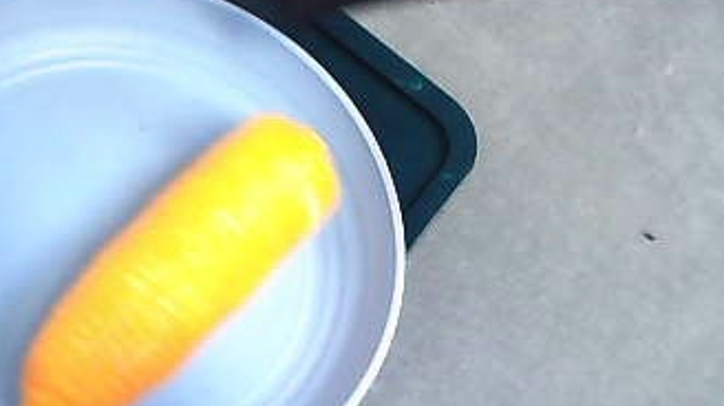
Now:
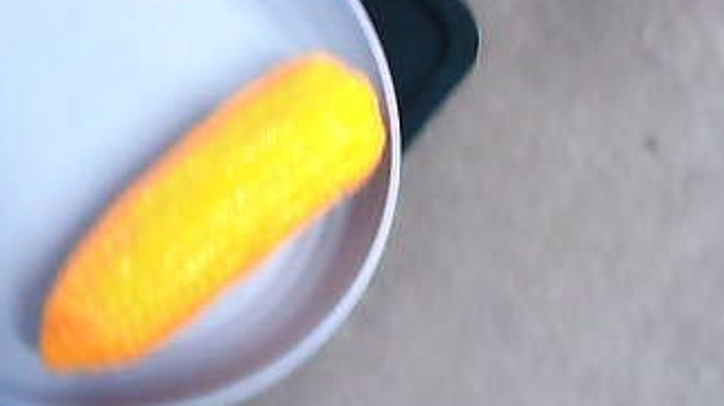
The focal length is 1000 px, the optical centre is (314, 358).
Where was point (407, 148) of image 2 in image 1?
[411, 246]
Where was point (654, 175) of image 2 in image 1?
[652, 264]
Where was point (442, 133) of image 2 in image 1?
[445, 231]
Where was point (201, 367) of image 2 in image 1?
out of view
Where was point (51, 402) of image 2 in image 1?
out of view
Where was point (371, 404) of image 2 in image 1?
out of view
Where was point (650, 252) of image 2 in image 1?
[651, 338]
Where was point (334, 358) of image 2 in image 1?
out of view
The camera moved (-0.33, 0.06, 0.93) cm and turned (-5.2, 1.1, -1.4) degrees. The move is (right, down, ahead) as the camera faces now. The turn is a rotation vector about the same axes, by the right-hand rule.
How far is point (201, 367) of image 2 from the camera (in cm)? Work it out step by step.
Match in image 1: out of view, so can't triangulate
Depth ≈ 33.6 cm
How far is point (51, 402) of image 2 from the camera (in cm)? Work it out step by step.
Match in image 1: out of view, so can't triangulate
Depth ≈ 31.5 cm
